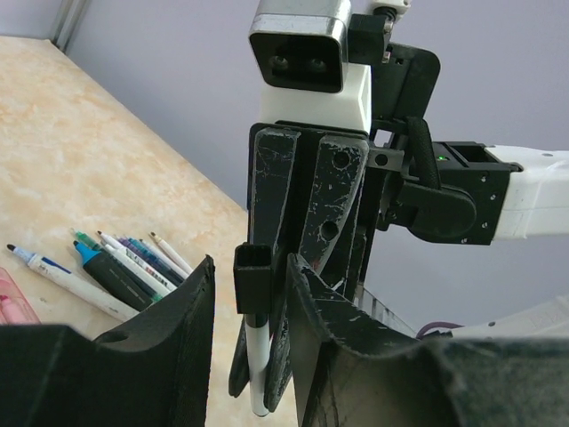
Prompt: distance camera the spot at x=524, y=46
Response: 21.7in, roughly.

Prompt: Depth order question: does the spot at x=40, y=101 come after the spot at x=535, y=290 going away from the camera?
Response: no

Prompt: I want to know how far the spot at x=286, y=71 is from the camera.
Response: It's 7.3in away.

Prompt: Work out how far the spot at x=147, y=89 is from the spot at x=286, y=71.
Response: Around 23.8in.

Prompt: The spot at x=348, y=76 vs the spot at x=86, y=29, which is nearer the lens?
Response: Going with the spot at x=348, y=76.

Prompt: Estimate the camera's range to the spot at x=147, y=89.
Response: The camera is 27.7in from the spot at x=147, y=89.

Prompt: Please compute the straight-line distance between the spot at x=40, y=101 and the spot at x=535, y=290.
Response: It comes to 32.1in.

